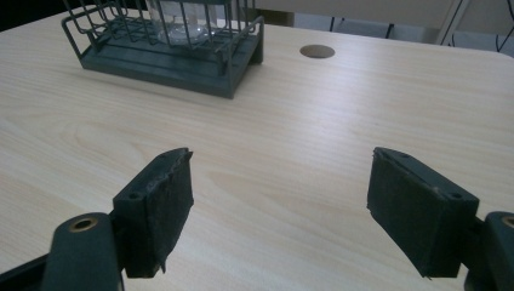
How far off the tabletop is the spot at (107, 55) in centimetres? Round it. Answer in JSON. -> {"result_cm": 2}
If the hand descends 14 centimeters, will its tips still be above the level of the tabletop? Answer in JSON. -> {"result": false}
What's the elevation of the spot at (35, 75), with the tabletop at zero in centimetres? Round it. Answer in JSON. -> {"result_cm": 0}
